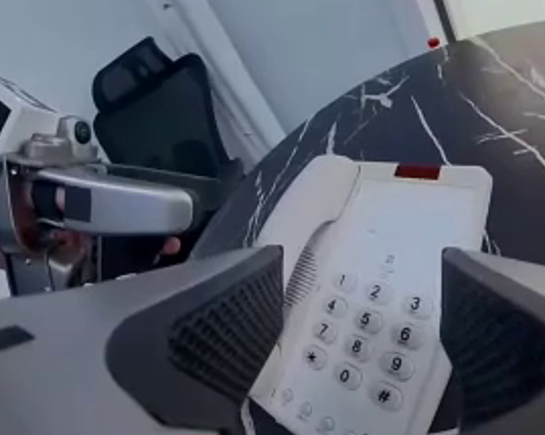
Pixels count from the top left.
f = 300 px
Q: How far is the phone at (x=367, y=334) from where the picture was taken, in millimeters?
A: The depth of the phone at (x=367, y=334) is 190 millimeters.
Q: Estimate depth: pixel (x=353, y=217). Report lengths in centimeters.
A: Pixel (x=353, y=217) lies at roughly 23.5 centimeters from the camera.
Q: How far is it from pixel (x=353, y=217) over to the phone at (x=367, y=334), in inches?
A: The segment joining pixel (x=353, y=217) and the phone at (x=367, y=334) has a length of 3.4 inches.
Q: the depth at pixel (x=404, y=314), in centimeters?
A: From the lens, pixel (x=404, y=314) is about 17.7 centimeters away.
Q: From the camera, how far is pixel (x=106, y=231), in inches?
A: In camera coordinates, pixel (x=106, y=231) has a depth of 6.2 inches.
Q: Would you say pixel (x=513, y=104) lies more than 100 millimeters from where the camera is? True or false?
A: true
